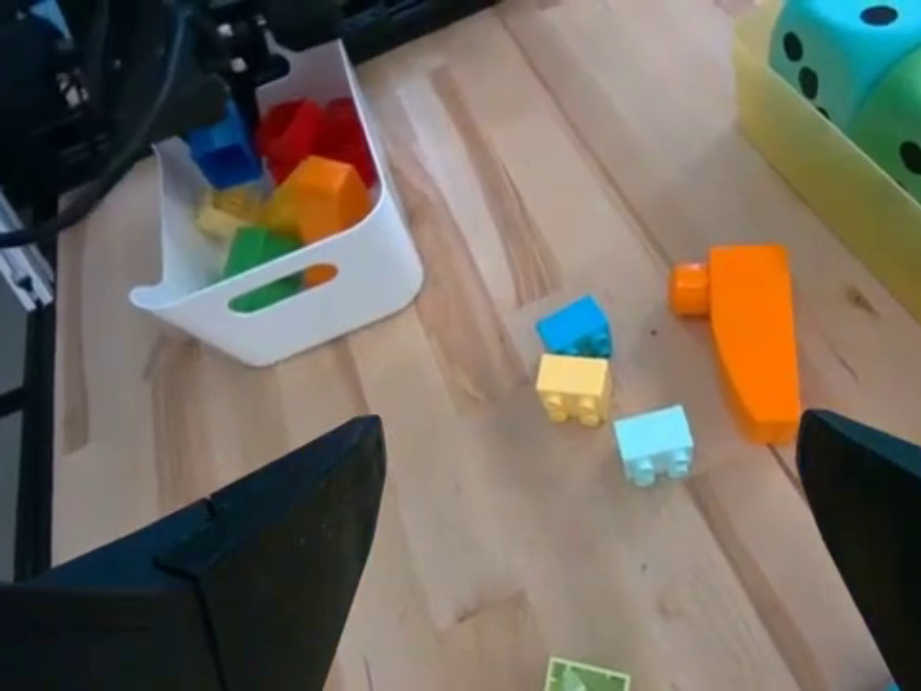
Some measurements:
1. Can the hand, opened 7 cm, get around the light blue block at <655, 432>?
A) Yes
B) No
A
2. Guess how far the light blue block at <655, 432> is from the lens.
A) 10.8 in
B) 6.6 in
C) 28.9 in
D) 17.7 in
A
